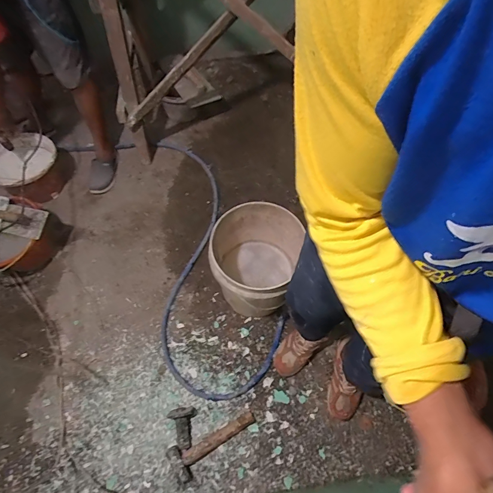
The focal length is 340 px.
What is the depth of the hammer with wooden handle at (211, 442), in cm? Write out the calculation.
Opposite edges: (177, 482), (252, 413)
True size ~ 33.2 cm
Apparent size = sqrt((252 - 177)**2 + (482 - 413)**2) = 102 px
Distance from the camera = focal length * true size / apparent size = 340 * 33.2 / 102 = 110.7 cm
